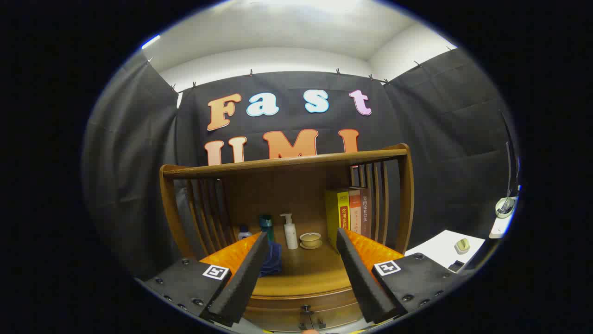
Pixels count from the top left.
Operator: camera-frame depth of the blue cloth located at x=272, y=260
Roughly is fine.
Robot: 0.42 m.
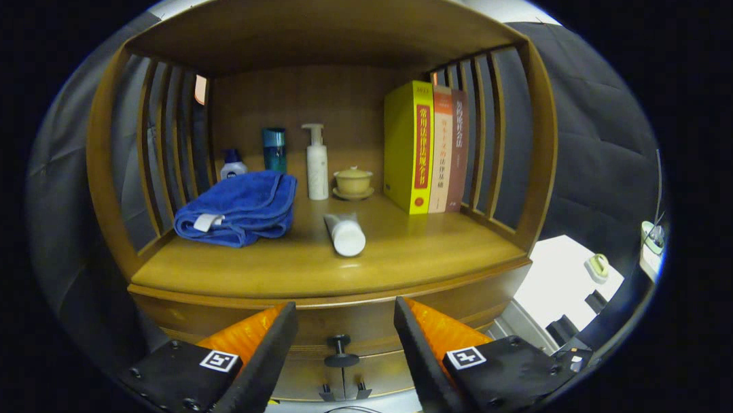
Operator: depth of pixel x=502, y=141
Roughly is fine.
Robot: 0.31 m.
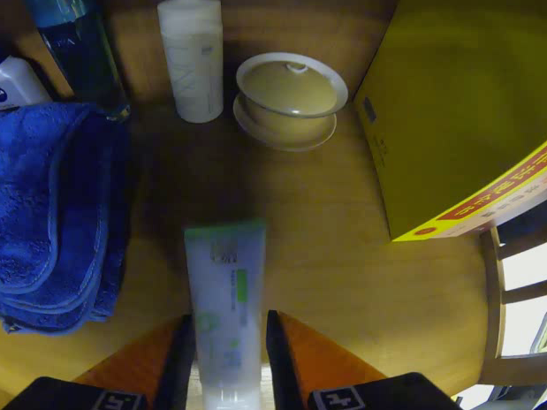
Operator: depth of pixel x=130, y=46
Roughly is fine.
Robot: 0.20 m.
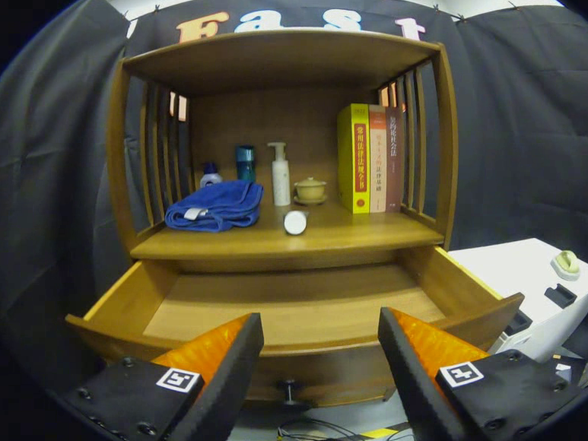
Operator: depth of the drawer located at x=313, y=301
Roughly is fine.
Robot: 0.44 m.
